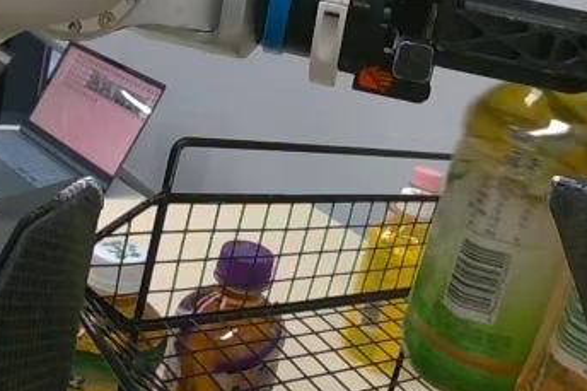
Q1. will need to grip the purple cap, how wide is it
In m, please. Round it. Digits only.
A1. 0.03

Q2. How far off is the purple cap from whoever took this picture? In m, please. Round it. Digits only.
A2. 0.35

